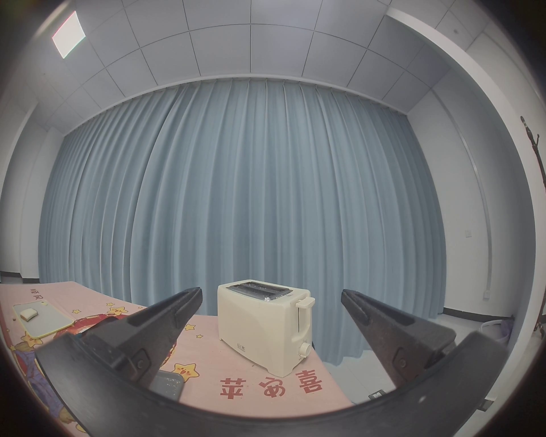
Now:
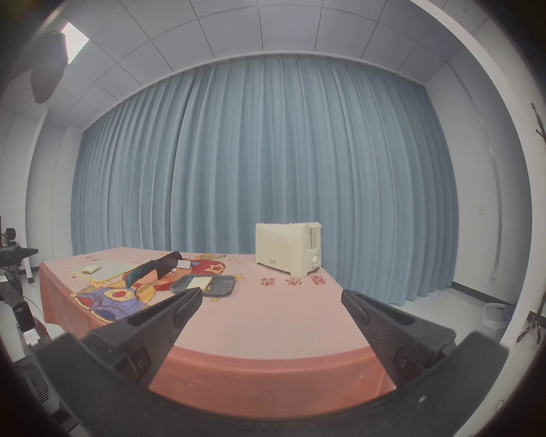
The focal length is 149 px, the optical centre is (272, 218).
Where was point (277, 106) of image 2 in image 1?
[258, 132]
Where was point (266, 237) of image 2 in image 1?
[232, 314]
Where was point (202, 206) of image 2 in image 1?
[167, 239]
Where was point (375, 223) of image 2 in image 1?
[365, 260]
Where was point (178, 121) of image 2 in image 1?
[152, 139]
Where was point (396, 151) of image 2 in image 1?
[383, 182]
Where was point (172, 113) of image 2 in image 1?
[147, 130]
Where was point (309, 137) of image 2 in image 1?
[292, 167]
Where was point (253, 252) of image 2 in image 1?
hidden
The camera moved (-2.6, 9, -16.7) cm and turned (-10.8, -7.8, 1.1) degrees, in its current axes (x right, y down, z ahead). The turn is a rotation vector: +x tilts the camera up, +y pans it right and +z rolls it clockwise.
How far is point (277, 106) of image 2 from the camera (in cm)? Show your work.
In image 1: (258, 132)
Lens distortion: too large to triangulate
Depth ≈ 119.9 cm
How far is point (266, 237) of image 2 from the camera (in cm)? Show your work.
In image 1: (232, 314)
Lens distortion: too large to triangulate
Depth ≈ 51.9 cm
